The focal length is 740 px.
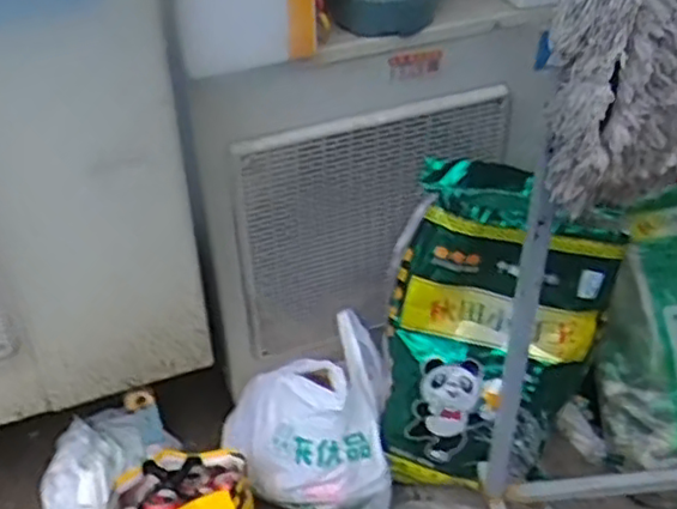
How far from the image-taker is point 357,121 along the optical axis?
4.229ft

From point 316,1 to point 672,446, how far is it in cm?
100.7

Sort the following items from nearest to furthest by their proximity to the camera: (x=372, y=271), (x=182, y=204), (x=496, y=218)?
(x=182, y=204)
(x=496, y=218)
(x=372, y=271)

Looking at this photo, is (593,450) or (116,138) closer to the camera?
(116,138)

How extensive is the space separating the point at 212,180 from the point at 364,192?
0.991 ft

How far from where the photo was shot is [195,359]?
1331 mm

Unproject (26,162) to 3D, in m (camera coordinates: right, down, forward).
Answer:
(-0.424, -0.125, 0.982)

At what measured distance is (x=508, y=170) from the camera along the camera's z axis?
1407 millimetres

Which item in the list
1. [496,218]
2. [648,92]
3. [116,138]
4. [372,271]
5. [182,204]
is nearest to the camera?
[648,92]

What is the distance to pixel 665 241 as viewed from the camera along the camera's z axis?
147.2cm

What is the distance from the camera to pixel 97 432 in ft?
4.80

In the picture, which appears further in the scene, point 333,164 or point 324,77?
point 333,164

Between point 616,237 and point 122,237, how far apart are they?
82.7 cm

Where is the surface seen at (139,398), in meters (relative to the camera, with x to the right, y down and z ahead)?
(-0.353, 0.254, 1.310)

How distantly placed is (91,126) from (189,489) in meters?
0.66

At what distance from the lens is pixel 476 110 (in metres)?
1.39

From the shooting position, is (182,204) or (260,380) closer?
(182,204)

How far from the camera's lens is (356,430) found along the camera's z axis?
53.85 inches

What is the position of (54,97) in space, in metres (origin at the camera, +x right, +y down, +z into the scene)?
(-0.372, -0.205, 0.941)

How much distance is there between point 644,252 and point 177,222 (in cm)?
88.4

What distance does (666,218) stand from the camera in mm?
1457

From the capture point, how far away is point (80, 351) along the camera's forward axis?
1.21 meters

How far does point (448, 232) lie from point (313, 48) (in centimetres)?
40.4
